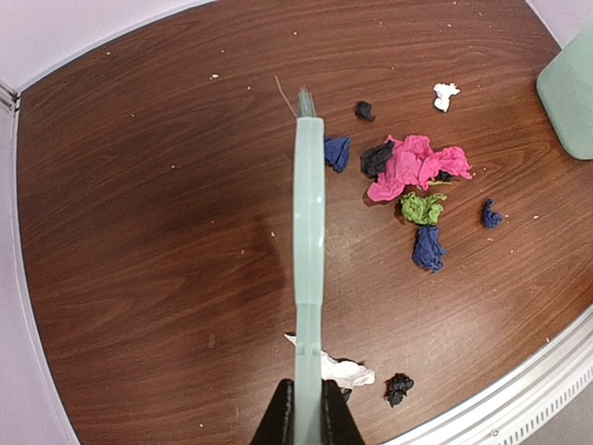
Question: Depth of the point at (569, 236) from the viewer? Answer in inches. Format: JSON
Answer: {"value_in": 14.8}

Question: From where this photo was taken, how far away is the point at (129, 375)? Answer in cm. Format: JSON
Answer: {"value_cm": 31.4}

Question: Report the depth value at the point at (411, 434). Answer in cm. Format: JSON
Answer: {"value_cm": 31.8}

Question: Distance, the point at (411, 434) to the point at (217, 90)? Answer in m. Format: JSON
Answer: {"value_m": 0.514}

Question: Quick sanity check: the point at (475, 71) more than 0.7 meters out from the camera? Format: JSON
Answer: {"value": false}

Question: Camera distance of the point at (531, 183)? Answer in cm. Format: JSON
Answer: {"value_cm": 38.6}

